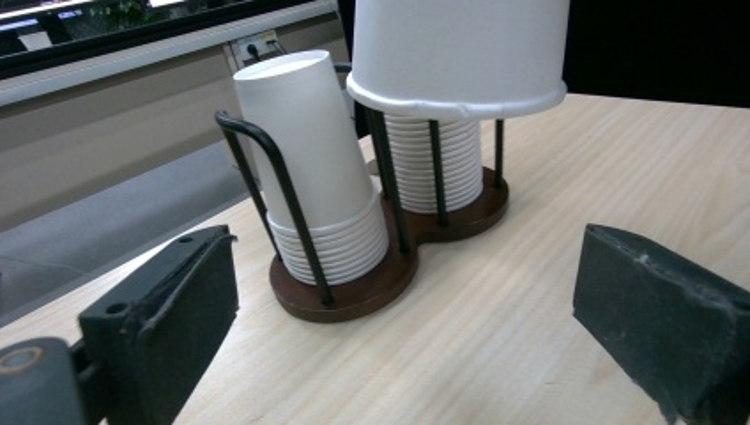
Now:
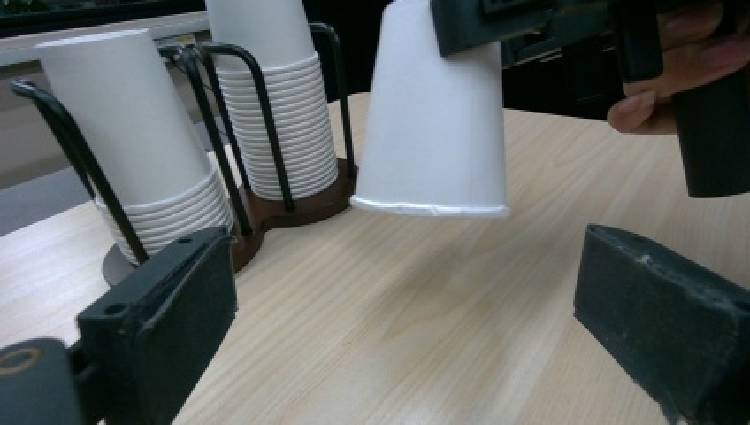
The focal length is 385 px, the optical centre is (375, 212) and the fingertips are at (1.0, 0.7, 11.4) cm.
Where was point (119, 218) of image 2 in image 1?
[305, 241]
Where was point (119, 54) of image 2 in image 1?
[309, 82]
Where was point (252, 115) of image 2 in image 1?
[412, 131]
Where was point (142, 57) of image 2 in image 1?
[325, 84]
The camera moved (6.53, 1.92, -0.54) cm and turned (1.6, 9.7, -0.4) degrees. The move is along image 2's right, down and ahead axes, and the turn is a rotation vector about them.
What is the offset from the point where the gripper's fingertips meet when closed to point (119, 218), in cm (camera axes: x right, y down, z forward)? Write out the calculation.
Match in image 1: (305, 241)
Lens distortion: small
Without the rotation = (305, 241) rotated by (-1.6, -9.7, 0.4) degrees = (234, 253)
Shift in x = 234 - 119 = 115 px
Pixels from centre = 234 - 375 = -141 px
Depth = (focal length * move right - pixels from centre * move ahead) / shift = (385 * 6.53 - (-141) * (-0.54)) / 115 = (2514.05 - 76.14) / 115 = 2437.91 / 115 = 21.2 cm
Right of the camera: about -14.3 cm
Down from the camera: about 0.3 cm
From the fingertips = (right, down, depth) - fingertips = (-14.3, 0.3, 21.2) - (1.0, 0.7, 11.4) = (-15.3, -0.4, 9.8) cm
Would the fingertips close on that exact spot? no
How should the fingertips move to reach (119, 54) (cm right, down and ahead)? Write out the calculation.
Match in image 1: (309, 82)
Lens distortion: small
Without the rotation = (309, 82) rotated by (-1.6, -9.7, 0.4) degrees = (241, 88)
Shift in x = 241 - 119 = 122 px
Pixels from centre = 241 - 375 = -134 px
Depth = (focal length * move right - pixels from centre * move ahead) / shift = (385 * 6.53 - (-134) * (-0.54)) / 122 = (2514.05 - 72.36) / 122 = 2441.69 / 122 = 20.0 cm
Right of the camera = (x - centre x) * depth / focal length = (119 - 375) * 20.0 / 385 = -13.3 cm
Down from the camera = (y - centre y) * depth / focal length = (54 - 212) * 20.0 / 385 = -8.2 cm
From the fingertips = (right, down, depth) - fingertips = (-13.3, -8.2, 20.0) - (1.0, 0.7, 11.4) = (-14.3, -8.9, 8.6) cm
Would the fingertips close on that exact spot? no
